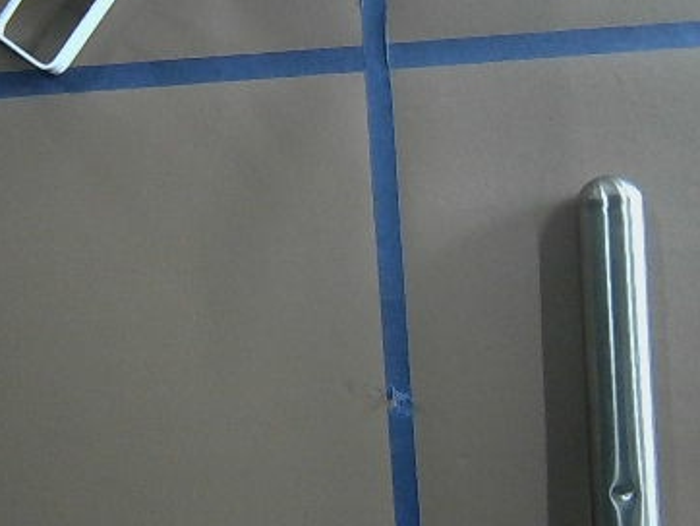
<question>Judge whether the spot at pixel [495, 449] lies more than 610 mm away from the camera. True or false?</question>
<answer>false</answer>
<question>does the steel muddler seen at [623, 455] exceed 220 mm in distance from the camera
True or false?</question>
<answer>true</answer>
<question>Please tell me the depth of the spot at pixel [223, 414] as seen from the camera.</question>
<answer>roughly 349 mm</answer>
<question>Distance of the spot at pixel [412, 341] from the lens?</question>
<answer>roughly 351 mm</answer>
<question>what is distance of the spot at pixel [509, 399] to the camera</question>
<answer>roughly 354 mm</answer>
